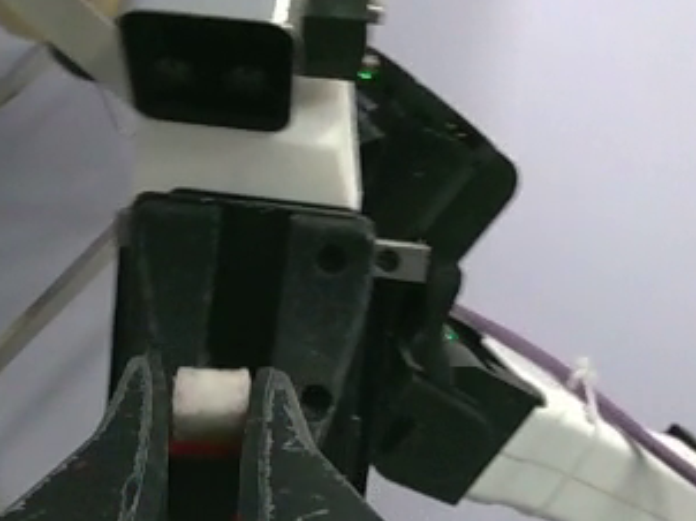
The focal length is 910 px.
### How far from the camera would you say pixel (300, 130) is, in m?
0.227 m

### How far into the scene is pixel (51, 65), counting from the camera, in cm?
81.2 cm

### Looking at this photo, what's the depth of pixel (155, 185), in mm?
232 mm

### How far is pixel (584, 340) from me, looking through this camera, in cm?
79.1 cm

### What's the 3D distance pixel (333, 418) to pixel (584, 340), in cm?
62.2 cm

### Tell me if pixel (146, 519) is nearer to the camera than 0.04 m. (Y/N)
N

